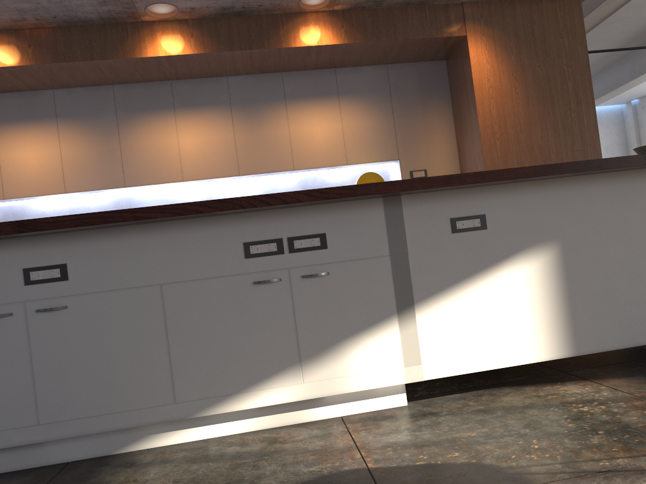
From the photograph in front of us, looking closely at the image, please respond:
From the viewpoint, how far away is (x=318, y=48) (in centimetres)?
459

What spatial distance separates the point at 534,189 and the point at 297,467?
1.56m

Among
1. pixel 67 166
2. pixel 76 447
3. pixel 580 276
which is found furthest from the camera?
pixel 67 166

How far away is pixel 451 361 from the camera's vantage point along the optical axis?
241cm

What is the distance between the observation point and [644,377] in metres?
2.41

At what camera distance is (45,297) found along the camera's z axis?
2188 mm

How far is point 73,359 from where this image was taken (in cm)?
220

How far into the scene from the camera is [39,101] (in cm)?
472

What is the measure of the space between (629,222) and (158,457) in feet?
7.41

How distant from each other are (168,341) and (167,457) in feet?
1.44

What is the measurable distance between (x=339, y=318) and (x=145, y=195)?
3.34 metres

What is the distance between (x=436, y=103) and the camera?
5225mm

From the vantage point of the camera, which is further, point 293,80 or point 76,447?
point 293,80

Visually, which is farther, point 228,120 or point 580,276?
point 228,120

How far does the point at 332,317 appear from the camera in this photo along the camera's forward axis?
7.69 ft

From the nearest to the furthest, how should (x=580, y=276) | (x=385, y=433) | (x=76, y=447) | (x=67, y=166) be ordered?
(x=385, y=433) < (x=76, y=447) < (x=580, y=276) < (x=67, y=166)

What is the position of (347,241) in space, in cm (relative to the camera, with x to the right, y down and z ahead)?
(0, -6, 237)

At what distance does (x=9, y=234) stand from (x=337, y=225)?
1.24 meters

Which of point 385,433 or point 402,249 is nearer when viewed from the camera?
point 385,433

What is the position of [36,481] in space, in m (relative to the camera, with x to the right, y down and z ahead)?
(-1.13, 0.83, 2.04)

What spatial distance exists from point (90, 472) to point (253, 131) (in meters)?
3.48

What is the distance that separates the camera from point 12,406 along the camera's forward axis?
2.16 meters

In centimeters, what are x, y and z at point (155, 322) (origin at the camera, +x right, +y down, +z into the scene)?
(-77, 28, 225)
